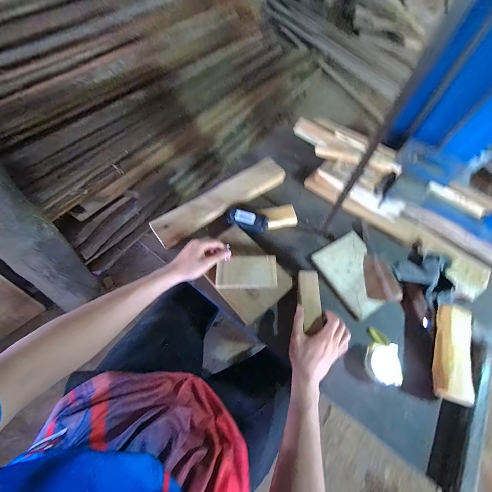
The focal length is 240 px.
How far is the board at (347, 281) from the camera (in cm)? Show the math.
Edges: (331, 242), (378, 309)
True span ≈ 20.0 cm
Span in pixels = √((378 − 331)² + (309 − 242)²) = 82 px
Distance = focal length × true span / span in pixels = 240 × 20.0 / 82 = 58.5 cm
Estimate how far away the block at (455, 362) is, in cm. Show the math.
Edges: (450, 305), (454, 403)
True span ≈ 19.9 cm
Span in pixels = √((454 − 450)² + (403 − 305)²) = 98 px
Distance = focal length × true span / span in pixels = 240 × 19.9 / 98 = 48.7 cm
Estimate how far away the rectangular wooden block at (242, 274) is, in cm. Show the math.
Edges: (215, 274), (276, 271)
True span ≈ 13.8 cm
Span in pixels = √((276 − 215)² + (274 − 271)²) = 61 px
Distance = focal length × true span / span in pixels = 240 × 13.8 / 61 = 54.3 cm
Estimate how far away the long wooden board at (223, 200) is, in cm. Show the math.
Edges: (156, 236), (281, 167)
True span ≈ 38.3 cm
Span in pixels = √((281 − 156)² + (236 − 167)²) = 143 px
Distance = focal length × true span / span in pixels = 240 × 38.3 / 143 = 64.3 cm
